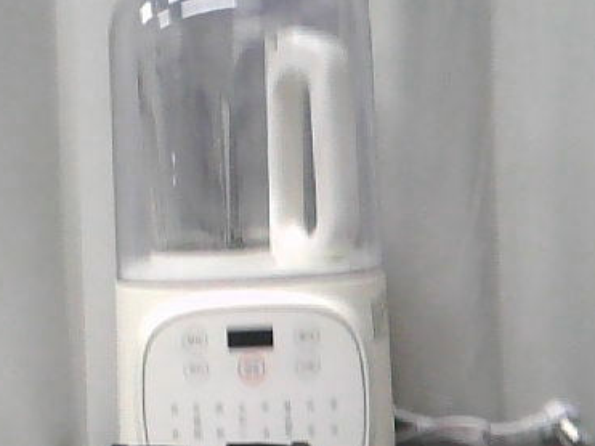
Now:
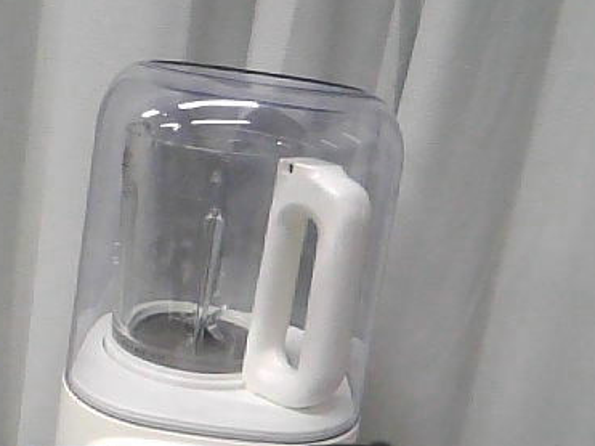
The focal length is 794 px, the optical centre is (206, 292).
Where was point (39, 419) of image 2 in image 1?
[103, 382]
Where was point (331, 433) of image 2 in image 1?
[358, 272]
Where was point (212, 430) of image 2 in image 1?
[249, 281]
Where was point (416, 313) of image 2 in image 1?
[427, 215]
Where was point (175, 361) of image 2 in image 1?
[209, 253]
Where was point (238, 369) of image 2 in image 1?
[266, 249]
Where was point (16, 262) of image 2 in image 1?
[61, 244]
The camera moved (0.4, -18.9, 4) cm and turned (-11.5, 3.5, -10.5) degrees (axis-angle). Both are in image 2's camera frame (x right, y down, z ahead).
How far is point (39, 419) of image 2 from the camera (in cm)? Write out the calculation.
In image 1: (103, 382)
Lens distortion: small
Corrected for the turn = (103, 382) rotated by (11.5, -3.5, 10.5) degrees = (53, 198)
Shift in y = 198 - 419 = -221 px
Pixels from centre = 198 - 292 = -94 px
Depth = (focal length * move down - pixels from centre * move ahead) / shift = (794 * (-18.9) - (-94) * 4) / (-221) = (-15006.6 - (-376)) / (-221) = -14630.6 / (-221) = 66.2 cm
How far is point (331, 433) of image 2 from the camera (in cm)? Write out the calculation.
In image 1: (358, 272)
Lens distortion: small
Corrected for the turn = (358, 272) rotated by (11.5, -3.5, 10.5) degrees = (327, 136)
Shift in y = 136 - 433 = -297 px
Pixels from centre = 136 - 292 = -156 px
Depth = (focal length * move down - pixels from centre * move ahead) / shift = (794 * (-18.9) - (-156) * 4) / (-297) = (-15006.6 - (-624)) / (-297) = -14382.6 / (-297) = 48.4 cm
